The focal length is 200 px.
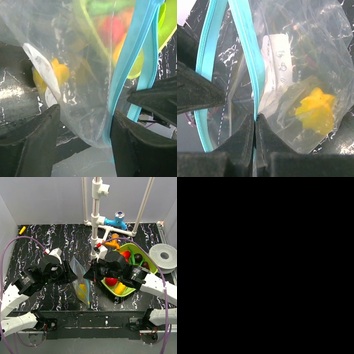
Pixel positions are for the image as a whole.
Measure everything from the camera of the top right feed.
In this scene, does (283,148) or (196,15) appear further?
(196,15)

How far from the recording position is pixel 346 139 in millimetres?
345

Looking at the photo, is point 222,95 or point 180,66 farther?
point 222,95

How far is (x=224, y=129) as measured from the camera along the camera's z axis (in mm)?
460

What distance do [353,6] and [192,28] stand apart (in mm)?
459

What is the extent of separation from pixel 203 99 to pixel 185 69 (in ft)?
0.090

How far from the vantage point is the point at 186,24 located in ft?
2.081

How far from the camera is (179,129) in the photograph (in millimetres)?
589

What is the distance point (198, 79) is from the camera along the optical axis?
0.142 meters

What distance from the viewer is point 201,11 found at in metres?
0.598

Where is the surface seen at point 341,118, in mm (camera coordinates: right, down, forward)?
(131, 52, 352)

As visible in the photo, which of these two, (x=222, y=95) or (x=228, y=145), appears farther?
(x=222, y=95)

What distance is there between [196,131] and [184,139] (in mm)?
59

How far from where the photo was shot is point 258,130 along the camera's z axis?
0.108 m

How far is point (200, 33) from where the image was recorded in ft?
1.943

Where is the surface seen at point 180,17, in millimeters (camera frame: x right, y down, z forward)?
(-281, -235, 655)

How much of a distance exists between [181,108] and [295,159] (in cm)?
13.5
